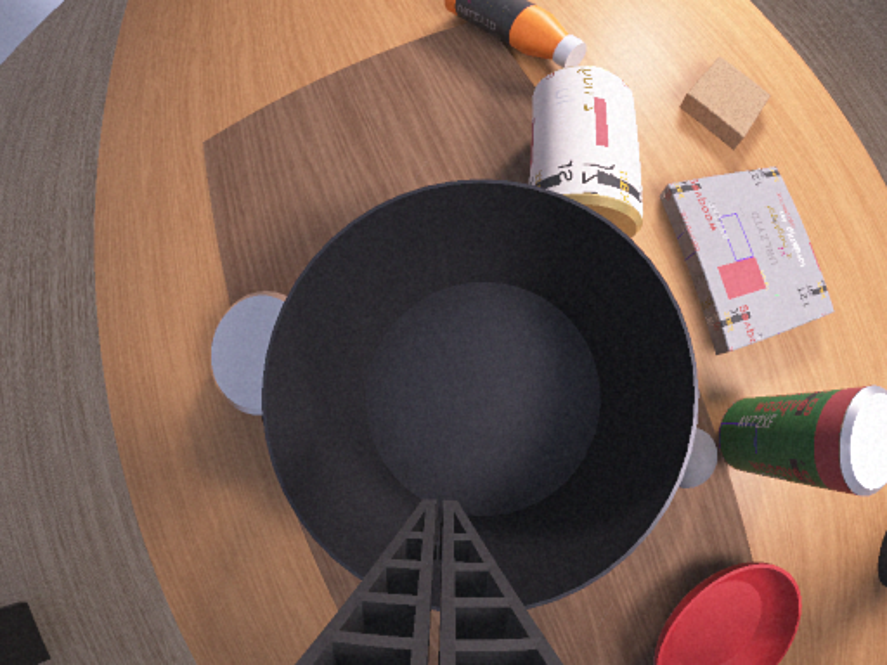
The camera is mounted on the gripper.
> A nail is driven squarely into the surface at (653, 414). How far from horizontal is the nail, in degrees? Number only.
10
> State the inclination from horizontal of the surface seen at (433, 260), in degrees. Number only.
69
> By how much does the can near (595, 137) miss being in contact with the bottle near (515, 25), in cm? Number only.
4.7
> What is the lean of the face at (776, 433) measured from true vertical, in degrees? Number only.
0
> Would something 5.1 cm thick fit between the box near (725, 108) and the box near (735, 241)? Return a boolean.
false
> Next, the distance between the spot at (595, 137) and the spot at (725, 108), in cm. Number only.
17.4
